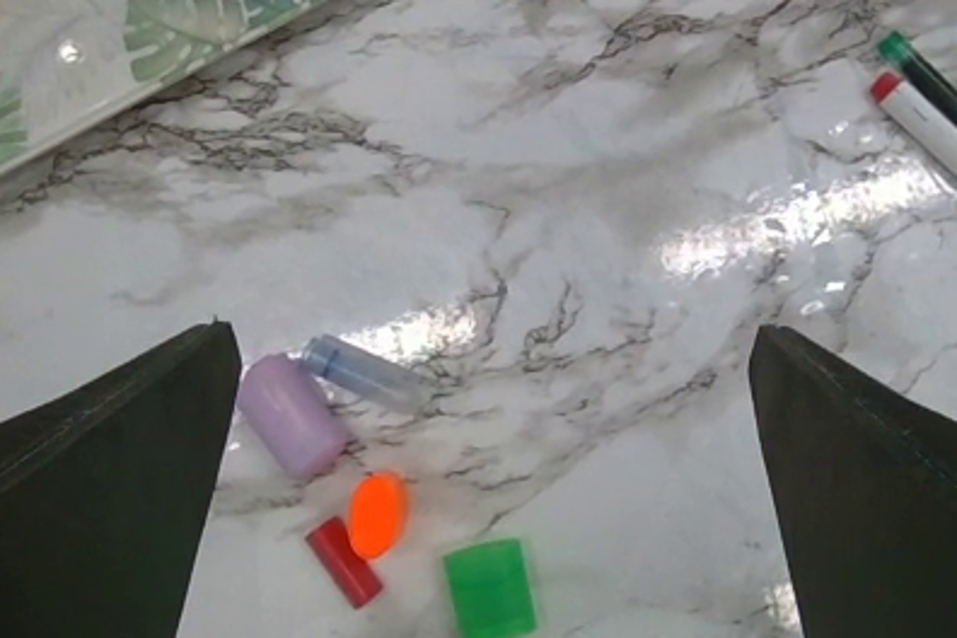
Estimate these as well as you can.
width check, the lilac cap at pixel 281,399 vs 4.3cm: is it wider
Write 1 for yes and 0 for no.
0
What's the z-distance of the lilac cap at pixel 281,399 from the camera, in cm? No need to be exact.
32cm
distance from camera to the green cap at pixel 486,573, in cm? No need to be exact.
32cm
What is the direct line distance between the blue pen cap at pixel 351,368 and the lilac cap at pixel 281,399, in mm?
26mm
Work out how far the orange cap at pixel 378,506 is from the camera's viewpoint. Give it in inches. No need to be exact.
12in
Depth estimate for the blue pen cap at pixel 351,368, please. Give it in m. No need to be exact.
0.33m
